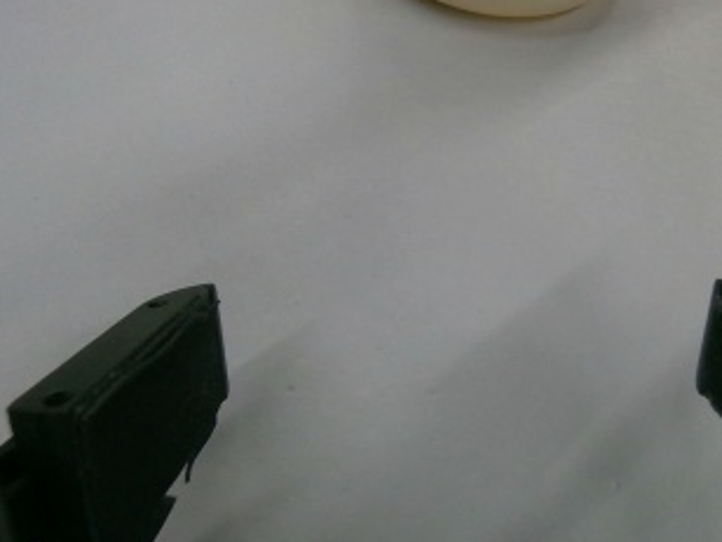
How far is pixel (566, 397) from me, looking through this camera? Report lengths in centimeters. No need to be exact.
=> 11 cm from the camera.
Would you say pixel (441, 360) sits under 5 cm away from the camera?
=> No.
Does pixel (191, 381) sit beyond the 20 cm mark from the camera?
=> No.
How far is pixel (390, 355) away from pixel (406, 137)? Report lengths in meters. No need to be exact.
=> The distance is about 0.07 m.
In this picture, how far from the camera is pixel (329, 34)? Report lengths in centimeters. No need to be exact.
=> The depth is 17 cm.
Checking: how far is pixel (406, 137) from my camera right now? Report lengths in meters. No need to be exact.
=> I'd say 0.15 m.
